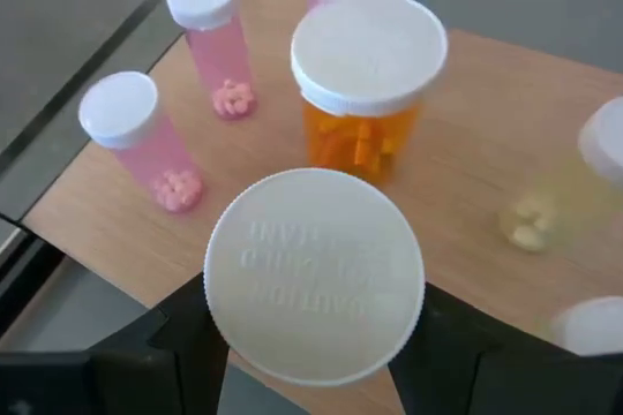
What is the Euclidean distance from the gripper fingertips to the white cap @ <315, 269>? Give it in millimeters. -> 34 mm
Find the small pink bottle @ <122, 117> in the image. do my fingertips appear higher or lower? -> Lower
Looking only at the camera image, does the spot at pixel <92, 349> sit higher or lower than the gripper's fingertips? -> Lower
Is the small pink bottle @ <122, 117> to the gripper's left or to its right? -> Left
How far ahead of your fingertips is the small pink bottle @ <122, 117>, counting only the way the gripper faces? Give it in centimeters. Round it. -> 2 cm
